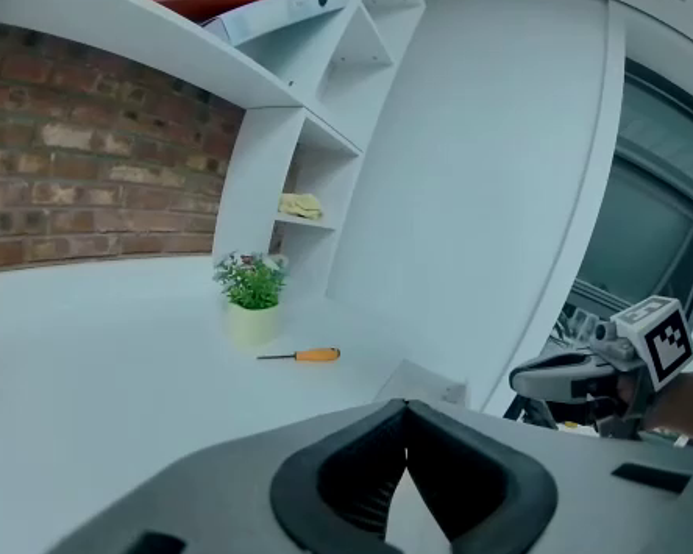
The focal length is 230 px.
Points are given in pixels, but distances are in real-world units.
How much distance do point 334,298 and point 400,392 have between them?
1.946 feet

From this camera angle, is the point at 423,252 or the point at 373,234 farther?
the point at 373,234

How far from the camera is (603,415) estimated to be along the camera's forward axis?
0.418 feet

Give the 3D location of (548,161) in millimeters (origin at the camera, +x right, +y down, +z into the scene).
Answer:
(758, -473, 652)

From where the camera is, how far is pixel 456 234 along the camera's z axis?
85.8cm

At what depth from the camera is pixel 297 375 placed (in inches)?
17.23

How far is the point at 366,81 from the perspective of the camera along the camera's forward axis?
2.231ft

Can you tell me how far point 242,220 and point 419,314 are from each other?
741mm

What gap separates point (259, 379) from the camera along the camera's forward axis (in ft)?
1.315

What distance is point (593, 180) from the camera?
562 mm

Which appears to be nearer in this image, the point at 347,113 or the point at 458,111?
the point at 347,113

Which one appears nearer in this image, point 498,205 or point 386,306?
point 498,205

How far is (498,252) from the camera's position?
0.785 m

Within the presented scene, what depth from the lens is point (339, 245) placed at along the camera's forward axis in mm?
1121

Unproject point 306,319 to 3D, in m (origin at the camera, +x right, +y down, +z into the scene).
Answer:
(-0.112, 0.116, 0.662)

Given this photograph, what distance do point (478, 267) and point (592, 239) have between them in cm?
80.5

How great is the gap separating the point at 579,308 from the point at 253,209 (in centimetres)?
142.3

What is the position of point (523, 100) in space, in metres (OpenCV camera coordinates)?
(0.680, -0.753, 0.662)

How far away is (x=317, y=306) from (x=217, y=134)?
599 mm

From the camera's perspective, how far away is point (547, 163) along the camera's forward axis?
0.656 metres

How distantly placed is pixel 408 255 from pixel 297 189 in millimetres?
505
